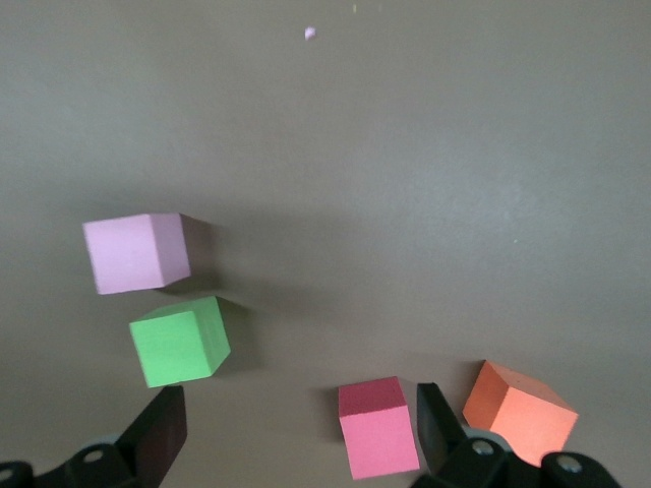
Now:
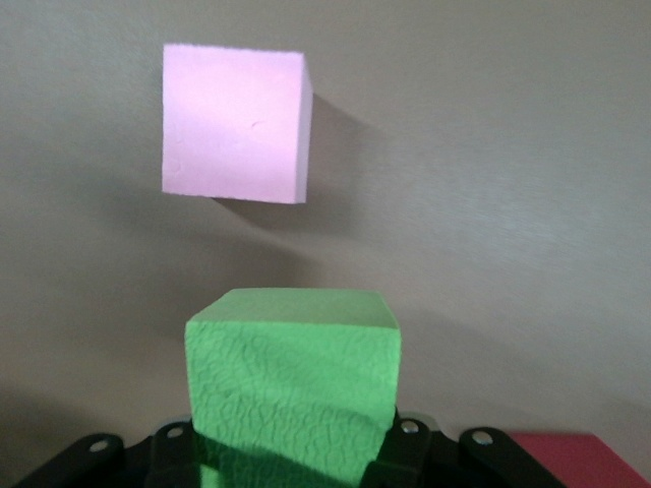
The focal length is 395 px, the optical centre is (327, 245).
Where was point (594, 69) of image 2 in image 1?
[329, 165]
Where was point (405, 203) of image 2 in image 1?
[245, 264]
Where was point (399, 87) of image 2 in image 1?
[224, 201]
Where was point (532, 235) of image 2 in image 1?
[322, 265]
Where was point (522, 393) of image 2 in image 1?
[344, 360]
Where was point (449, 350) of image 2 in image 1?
[293, 342]
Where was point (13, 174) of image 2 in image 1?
[29, 294]
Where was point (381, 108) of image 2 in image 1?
[218, 214]
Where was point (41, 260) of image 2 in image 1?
[53, 339]
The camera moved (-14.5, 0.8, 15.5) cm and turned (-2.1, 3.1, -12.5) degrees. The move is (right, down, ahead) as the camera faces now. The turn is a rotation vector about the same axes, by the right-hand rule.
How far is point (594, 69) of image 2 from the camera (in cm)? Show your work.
Match in image 1: (329, 165)
Lens distortion: small
Without the rotation = (329, 165) rotated by (2.1, -3.1, 12.5) degrees = (327, 150)
Disparity in x = 327 - 594 = -267 px
Pixels from centre = 327 - 327 = 0 px
Depth = (focal length × move right - pixels from centre × move ahead) / disparity = (395 × (-14.5) - 0 × 15.5) / (-267) = (-5727.5 - 0) / (-267) = -5727.5 / (-267) = 21.5 cm
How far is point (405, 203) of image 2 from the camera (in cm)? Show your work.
Match in image 1: (245, 264)
Lens distortion: small
Without the rotation = (245, 264) rotated by (2.1, -3.1, 12.5) degrees = (222, 229)
Disparity in x = 222 - 405 = -183 px
Pixels from centre = 222 - 327 = -105 px
Depth = (focal length × move right - pixels from centre × move ahead) / disparity = (395 × (-14.5) - (-105) × 15.5) / (-183) = (-5727.5 - (-1627.5)) / (-183) = -4100 / (-183) = 22.4 cm
